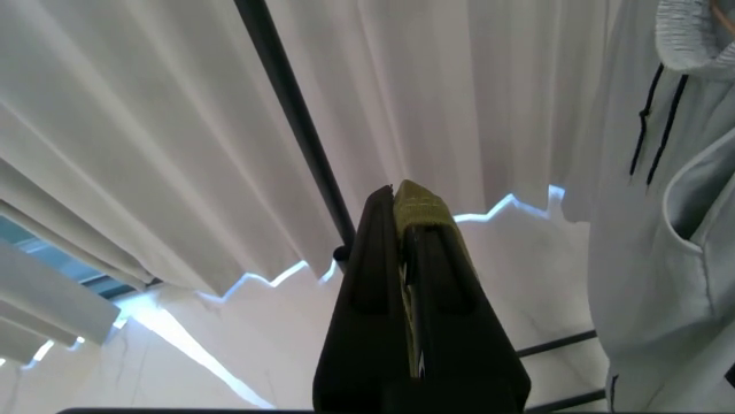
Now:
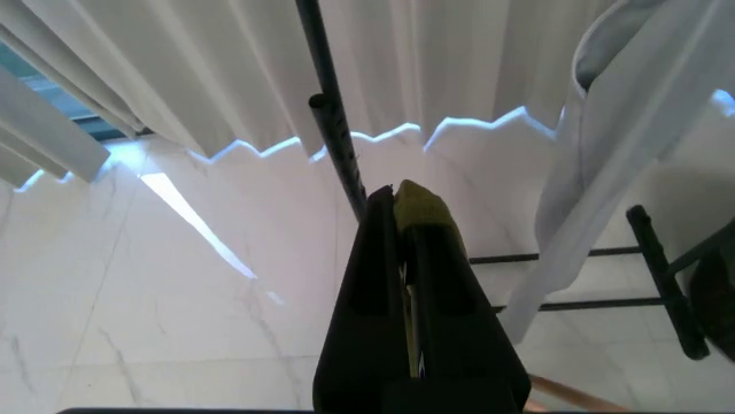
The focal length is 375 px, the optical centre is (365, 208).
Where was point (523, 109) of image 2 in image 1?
[511, 196]
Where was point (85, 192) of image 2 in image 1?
[96, 355]
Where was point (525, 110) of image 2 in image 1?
[514, 197]
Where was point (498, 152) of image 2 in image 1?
[500, 239]
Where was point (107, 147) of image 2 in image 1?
[116, 304]
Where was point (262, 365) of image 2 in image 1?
out of view
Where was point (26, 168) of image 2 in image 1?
[34, 341]
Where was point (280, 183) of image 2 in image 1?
[294, 310]
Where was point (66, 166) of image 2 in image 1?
[75, 331]
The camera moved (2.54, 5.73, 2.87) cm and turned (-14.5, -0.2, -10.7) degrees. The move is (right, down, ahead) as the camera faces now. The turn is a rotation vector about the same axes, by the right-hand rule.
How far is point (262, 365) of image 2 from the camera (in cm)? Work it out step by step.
Match in image 1: out of view, so can't triangulate
Depth ≈ 102.9 cm
